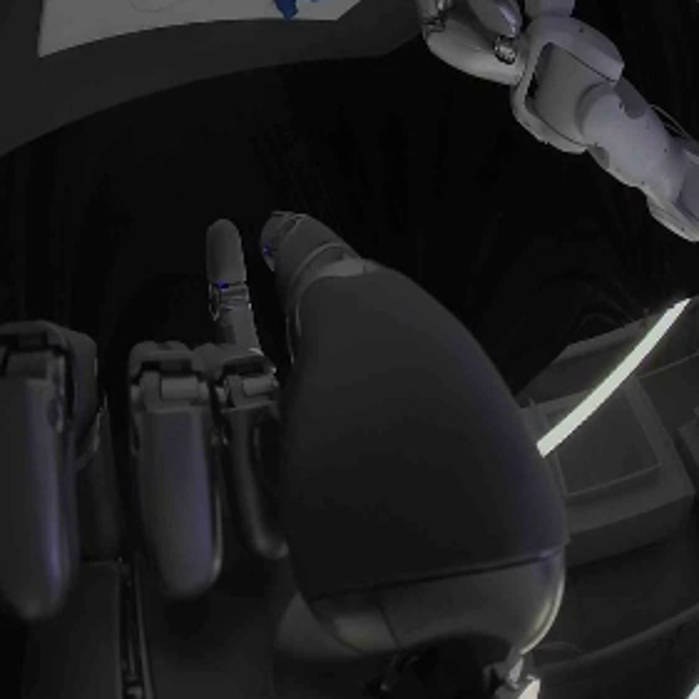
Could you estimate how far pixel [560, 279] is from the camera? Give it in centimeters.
115.2
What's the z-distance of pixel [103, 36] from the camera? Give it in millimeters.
162
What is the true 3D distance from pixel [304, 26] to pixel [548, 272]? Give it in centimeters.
111.6
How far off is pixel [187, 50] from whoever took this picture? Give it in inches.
10.6
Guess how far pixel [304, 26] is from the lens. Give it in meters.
0.372
